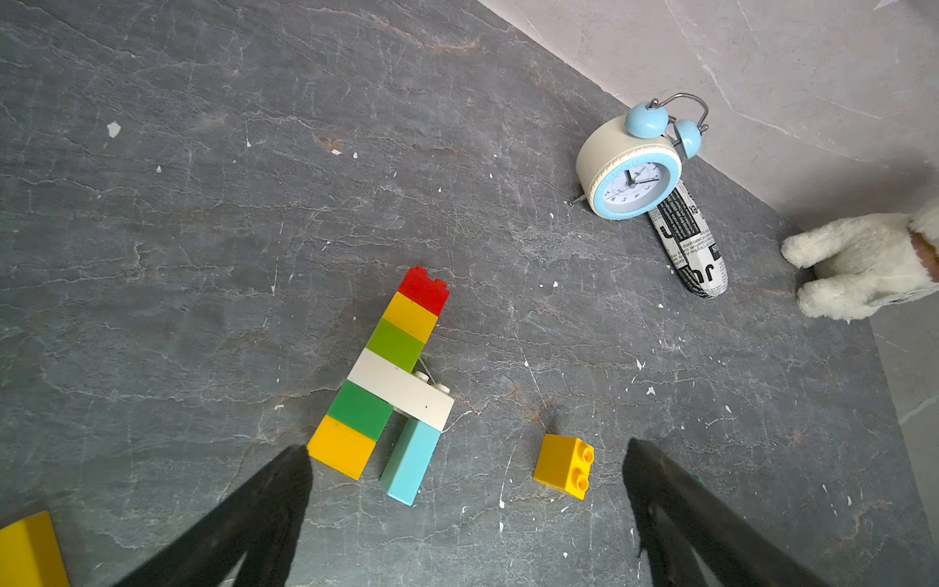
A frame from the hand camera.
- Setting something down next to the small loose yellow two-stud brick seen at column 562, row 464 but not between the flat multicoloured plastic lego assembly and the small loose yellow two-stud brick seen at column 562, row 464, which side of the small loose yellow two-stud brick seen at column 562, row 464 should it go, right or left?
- Right
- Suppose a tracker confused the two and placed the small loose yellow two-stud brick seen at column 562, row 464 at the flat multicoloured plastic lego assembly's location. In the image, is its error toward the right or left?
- Left
